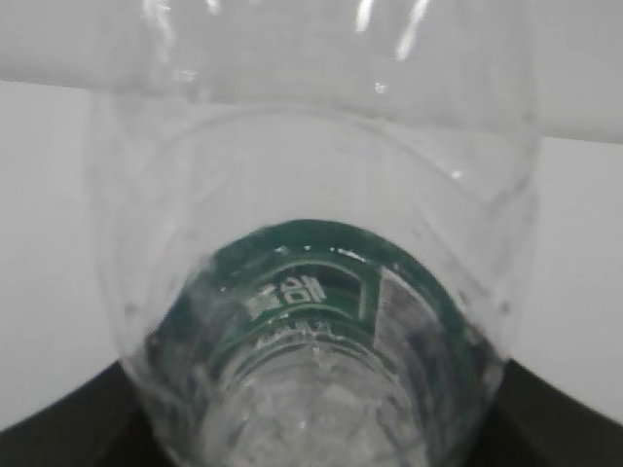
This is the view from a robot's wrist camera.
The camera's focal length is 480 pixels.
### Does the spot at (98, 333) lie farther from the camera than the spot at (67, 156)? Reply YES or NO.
NO.

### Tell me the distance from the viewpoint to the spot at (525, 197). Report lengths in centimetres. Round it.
About 30 cm.

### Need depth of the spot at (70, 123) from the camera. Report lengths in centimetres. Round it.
About 33 cm.

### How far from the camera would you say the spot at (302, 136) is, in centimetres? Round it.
About 33 cm.

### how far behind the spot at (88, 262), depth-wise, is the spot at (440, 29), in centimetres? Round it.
About 12 cm.

